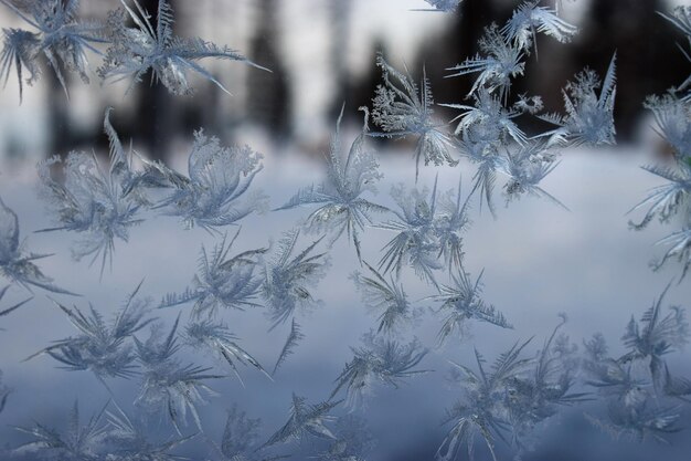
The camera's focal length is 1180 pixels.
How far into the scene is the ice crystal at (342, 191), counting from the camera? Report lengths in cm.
The ice crystal at (342, 191) sits about 18.7 centimetres away.
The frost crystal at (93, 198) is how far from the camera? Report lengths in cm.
Roughly 18.5 centimetres.
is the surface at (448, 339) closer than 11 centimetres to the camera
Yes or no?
no
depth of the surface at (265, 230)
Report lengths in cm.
19.0 centimetres from the camera.
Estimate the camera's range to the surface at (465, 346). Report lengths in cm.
Maybe 19.4 centimetres.
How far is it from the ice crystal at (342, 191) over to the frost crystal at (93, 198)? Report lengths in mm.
That's roughly 39 millimetres.
